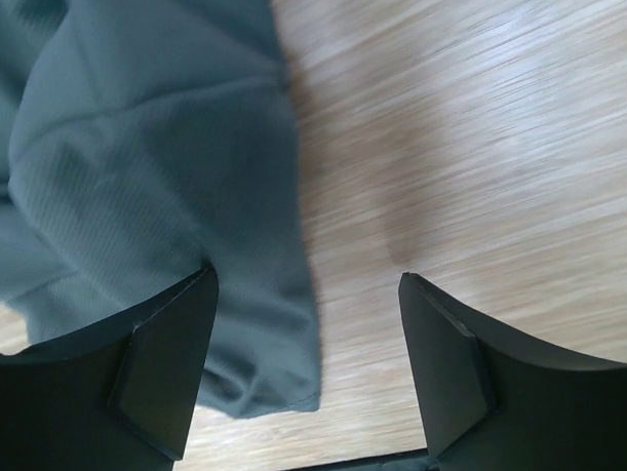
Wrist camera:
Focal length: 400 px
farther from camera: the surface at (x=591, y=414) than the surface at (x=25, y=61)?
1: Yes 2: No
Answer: 2
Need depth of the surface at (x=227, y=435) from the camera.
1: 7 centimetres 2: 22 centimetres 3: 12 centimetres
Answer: 2
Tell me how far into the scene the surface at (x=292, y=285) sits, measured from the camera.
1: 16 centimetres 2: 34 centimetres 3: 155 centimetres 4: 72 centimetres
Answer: 1
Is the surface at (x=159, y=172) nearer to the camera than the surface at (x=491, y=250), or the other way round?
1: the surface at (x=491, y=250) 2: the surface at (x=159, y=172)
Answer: 2
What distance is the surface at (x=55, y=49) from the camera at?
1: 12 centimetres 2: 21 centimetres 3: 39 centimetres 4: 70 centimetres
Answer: 1
